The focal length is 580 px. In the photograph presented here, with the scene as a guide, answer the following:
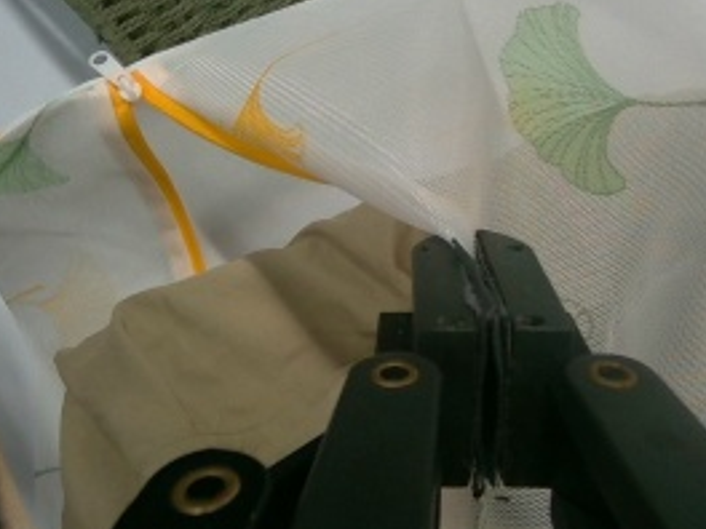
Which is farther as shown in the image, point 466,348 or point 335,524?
point 466,348

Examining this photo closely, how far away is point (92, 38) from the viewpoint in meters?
0.382

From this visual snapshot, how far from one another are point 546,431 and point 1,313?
0.971 ft

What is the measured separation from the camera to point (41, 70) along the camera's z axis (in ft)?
1.249

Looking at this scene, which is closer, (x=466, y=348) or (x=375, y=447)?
(x=375, y=447)

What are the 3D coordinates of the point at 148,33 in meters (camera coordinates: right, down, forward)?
(-0.101, -0.116, 0.300)

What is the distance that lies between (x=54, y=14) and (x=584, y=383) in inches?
17.43

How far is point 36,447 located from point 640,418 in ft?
0.866

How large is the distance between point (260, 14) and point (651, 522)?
1.081ft

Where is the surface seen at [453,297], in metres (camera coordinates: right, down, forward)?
(0.016, 0.005, 0.088)

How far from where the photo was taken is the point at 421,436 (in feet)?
0.198

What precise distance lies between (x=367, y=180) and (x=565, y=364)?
0.077 meters

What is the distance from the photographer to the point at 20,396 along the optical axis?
27.6 cm

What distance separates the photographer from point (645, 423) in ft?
0.196

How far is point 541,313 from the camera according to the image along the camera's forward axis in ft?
0.265

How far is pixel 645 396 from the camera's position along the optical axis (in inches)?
2.52

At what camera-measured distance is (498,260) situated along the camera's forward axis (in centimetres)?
9.9

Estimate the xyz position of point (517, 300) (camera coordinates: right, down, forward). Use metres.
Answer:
(0.025, 0.005, 0.085)

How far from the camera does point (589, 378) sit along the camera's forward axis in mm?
68
